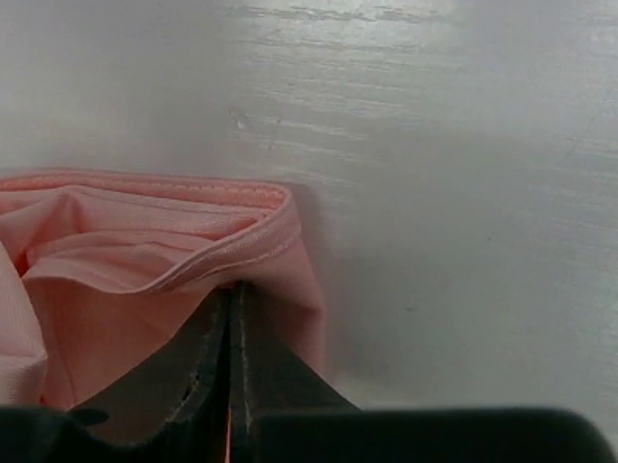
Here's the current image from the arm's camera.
How far does the point at (8, 14) lie from the point of view of this shot (inches)? Answer in JSON. Answer: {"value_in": 5.7}
Let me know whether the point at (136, 3) is farther from the camera than 10 inches. Answer in JSON. Answer: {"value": false}
So how far away from us is the point at (426, 340) in this picture (inches)? Answer in JSON. Answer: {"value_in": 5.6}
Determine whether the point at (144, 368) is positioned at a distance of less than 6 inches from the camera. Answer in JSON. Answer: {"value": true}
Tell me how far into the scene the point at (163, 95) sits, measured from the camera. (in inches) Answer in JSON. Answer: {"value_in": 5.6}
